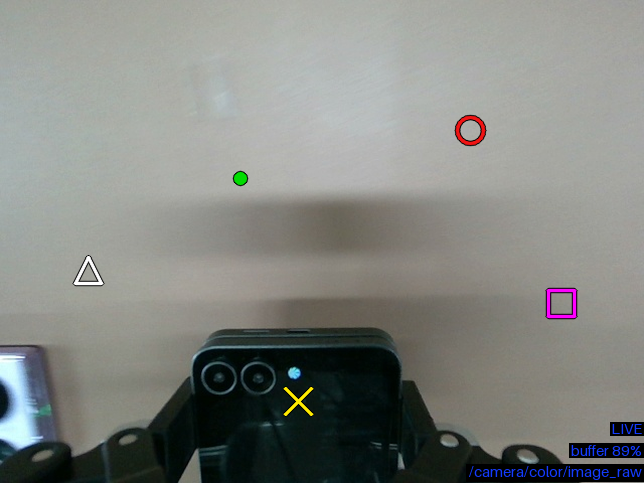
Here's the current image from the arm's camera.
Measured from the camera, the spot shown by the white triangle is 21.4 cm away.
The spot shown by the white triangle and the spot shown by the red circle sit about 21.5 cm from each other.
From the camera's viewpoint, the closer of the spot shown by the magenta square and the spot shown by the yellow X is the spot shown by the yellow X.
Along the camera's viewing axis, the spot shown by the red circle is 19.0 cm out.
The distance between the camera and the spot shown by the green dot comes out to 20.0 cm.
